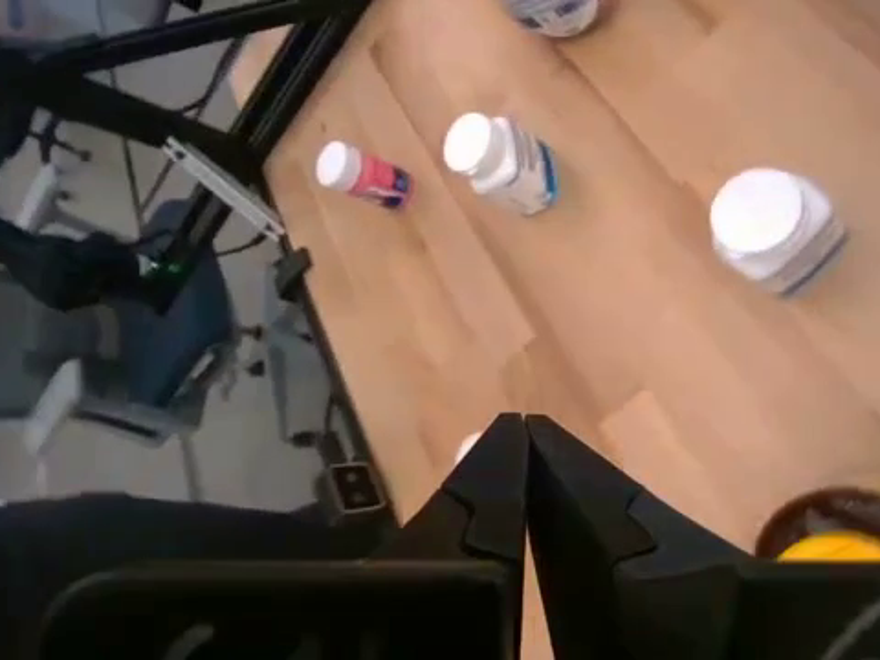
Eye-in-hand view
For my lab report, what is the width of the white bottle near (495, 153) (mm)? 51 mm
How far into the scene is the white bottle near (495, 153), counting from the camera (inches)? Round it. 15 in
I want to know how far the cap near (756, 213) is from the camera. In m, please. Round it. 0.26 m
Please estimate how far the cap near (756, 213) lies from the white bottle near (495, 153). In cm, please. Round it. 17 cm
